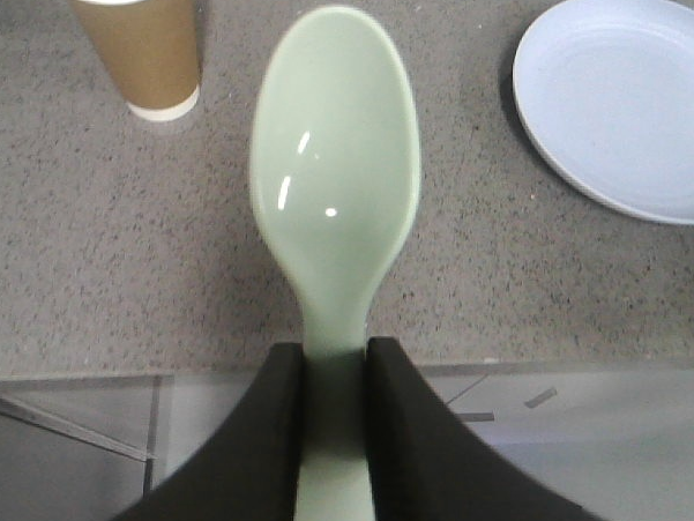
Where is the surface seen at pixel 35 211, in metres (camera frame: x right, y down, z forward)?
(-0.206, -0.032, 0.374)

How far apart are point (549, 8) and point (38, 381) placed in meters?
0.495

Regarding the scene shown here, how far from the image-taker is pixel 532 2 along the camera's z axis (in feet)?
1.648

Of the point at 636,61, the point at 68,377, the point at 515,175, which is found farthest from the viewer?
the point at 636,61

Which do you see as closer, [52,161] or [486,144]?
[52,161]

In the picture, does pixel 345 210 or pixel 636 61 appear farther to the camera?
pixel 636 61

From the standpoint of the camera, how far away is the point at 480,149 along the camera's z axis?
1.400 feet

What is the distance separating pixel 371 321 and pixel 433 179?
0.117 metres

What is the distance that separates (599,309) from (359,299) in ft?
1.019

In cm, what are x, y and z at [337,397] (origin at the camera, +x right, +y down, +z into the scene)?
(-0.2, 2.7, 11.5)

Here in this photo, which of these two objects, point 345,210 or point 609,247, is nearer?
point 345,210

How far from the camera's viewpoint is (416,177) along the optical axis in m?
0.128

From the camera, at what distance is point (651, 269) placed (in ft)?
1.310

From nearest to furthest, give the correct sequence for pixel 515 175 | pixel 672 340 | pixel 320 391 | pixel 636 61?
pixel 320 391 < pixel 672 340 < pixel 515 175 < pixel 636 61

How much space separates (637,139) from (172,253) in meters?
0.353

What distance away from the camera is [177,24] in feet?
1.099

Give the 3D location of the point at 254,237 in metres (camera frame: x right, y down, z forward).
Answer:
(-0.062, -0.016, 0.382)

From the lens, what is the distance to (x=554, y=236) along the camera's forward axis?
40.2 cm

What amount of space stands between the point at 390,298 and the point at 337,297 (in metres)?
0.254

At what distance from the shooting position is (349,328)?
0.386 feet

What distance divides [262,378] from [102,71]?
40.5 centimetres

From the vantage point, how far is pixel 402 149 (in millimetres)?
130

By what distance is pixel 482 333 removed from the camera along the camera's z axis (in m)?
0.368
